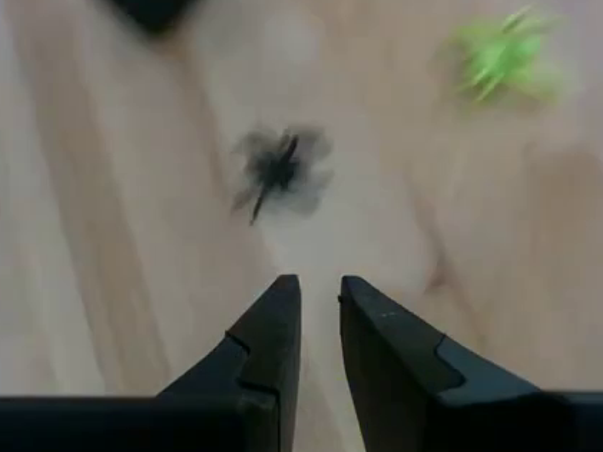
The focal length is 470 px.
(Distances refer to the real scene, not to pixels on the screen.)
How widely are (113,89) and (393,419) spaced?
0.152m

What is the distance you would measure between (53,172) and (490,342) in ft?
0.521

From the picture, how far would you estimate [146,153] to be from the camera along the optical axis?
0.528ft

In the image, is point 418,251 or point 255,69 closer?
point 418,251

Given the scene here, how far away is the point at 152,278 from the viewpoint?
0.496 ft

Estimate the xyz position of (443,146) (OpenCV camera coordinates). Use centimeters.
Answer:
(3.9, -2.2, 13.1)

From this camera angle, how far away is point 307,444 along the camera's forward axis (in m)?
0.127

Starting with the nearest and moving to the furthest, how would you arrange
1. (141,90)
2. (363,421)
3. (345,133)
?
(363,421) < (345,133) < (141,90)

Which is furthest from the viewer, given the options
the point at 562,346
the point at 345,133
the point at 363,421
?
the point at 345,133

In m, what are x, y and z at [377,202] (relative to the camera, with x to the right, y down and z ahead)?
(0.021, -0.007, 0.134)

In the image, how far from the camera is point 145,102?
16.5 cm

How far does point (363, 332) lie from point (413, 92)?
0.080 m

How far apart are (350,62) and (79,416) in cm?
13.2

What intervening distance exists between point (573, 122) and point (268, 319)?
97 millimetres

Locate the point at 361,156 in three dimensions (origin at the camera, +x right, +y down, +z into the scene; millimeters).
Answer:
(18, -20, 138)

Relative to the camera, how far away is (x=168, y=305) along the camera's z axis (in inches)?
5.81

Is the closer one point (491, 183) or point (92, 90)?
point (491, 183)

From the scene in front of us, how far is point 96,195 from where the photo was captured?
0.539ft

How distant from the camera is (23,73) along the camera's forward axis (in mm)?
187

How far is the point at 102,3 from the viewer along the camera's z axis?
0.181 meters

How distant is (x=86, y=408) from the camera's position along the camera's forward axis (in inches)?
1.35

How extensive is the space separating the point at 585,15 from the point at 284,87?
0.281 ft
